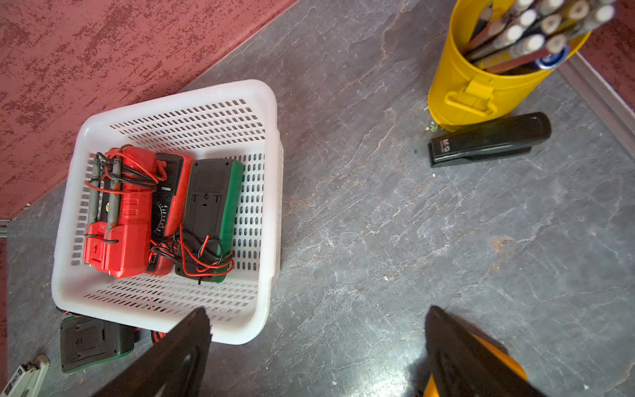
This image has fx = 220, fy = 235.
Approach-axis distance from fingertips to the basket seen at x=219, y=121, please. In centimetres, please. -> 26.2 centimetres
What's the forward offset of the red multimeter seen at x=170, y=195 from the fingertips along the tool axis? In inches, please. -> 10.1 inches
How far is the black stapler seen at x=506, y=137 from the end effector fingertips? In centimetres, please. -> 25.5 centimetres
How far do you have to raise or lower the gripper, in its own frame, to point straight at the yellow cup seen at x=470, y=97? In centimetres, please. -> up 7.1 centimetres
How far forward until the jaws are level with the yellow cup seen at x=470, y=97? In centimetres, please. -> 15.9 centimetres
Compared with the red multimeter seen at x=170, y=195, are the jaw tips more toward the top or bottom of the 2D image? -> bottom
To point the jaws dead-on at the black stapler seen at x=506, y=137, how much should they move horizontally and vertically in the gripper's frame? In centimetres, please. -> right 19.2 centimetres, then up 3.6 centimetres
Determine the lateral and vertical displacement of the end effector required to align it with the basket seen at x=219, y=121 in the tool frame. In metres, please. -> left 0.137 metres, then up 0.032 metres
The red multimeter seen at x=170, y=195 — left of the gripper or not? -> yes
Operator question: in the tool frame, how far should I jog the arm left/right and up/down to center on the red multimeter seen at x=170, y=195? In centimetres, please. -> left 23.3 centimetres, then down 7.3 centimetres
